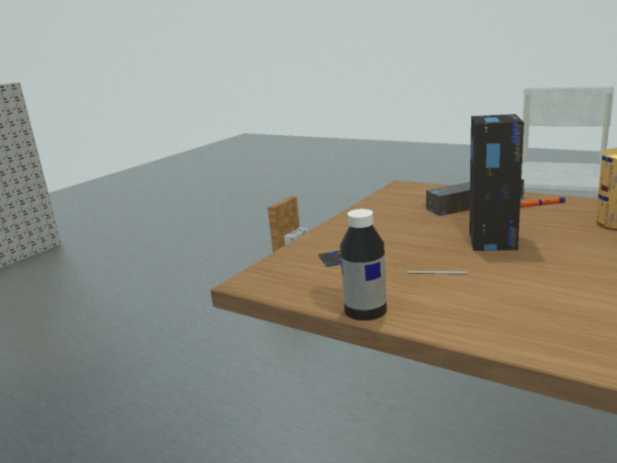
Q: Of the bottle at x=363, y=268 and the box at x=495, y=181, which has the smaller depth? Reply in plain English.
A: The bottle is the nearer one.
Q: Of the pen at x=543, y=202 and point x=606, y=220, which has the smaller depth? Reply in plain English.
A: Point x=606, y=220 is the nearer one.
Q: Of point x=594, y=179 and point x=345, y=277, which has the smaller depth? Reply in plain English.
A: Point x=345, y=277 is the nearer one.
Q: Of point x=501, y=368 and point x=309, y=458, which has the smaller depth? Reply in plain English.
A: Point x=501, y=368 is the nearer one.
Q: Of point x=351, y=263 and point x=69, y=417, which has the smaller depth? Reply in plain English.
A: Point x=351, y=263 is the nearer one.
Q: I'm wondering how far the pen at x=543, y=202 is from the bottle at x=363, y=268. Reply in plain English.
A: My estimate is 52.1 cm.
